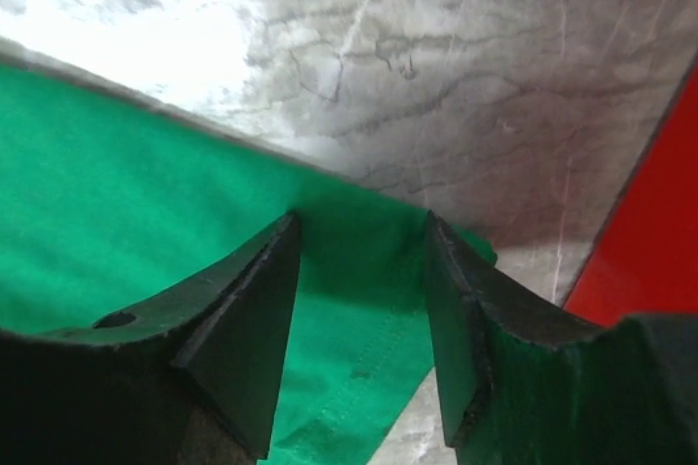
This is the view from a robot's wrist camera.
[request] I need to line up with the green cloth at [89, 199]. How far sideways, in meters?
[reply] Left: 0.076 m.
